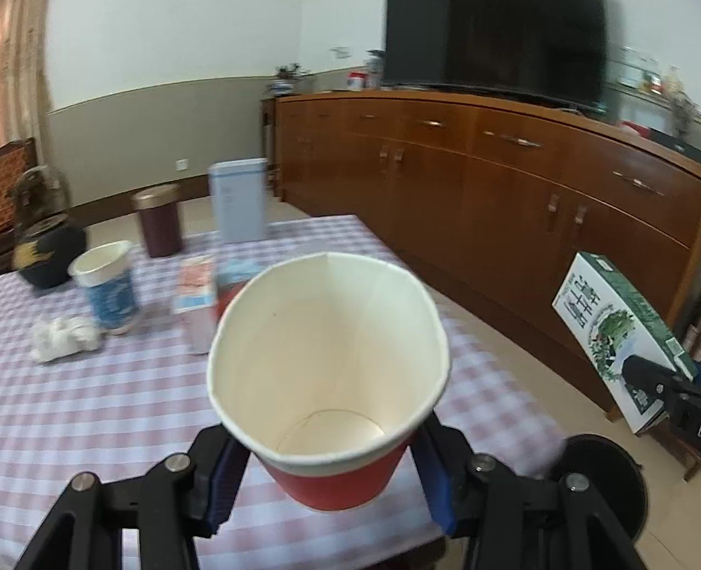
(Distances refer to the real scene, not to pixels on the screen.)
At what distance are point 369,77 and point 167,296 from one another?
184.6cm

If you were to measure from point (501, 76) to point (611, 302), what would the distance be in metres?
1.28

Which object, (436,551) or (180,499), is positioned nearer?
(180,499)

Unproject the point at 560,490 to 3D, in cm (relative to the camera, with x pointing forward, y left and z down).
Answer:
(6.1, -5.5, 5.1)

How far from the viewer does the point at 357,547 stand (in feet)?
0.51

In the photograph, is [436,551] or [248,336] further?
[436,551]

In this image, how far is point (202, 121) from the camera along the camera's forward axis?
85.89 inches

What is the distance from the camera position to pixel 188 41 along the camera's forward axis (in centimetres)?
180.5

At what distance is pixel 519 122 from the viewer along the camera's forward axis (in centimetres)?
82.7

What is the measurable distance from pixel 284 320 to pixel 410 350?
1.69 inches

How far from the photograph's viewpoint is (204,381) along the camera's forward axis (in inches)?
9.87

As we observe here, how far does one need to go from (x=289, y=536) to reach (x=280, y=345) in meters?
0.13

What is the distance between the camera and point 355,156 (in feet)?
5.00

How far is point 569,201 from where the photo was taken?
77.2 centimetres

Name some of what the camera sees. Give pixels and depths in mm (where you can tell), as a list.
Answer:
- checked tablecloth [10, 405]
- empty red paper cup [328, 378]: 129 mm
- dark round bin [606, 476]
- carton [612, 334]: 175 mm
- small box [196, 290]: 285 mm
- blue paper cup [111, 290]: 269 mm

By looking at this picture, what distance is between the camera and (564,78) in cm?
83.5

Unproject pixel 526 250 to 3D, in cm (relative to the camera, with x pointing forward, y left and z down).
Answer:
(93.6, -54.5, -11.4)

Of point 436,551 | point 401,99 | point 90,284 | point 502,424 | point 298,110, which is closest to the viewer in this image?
point 502,424
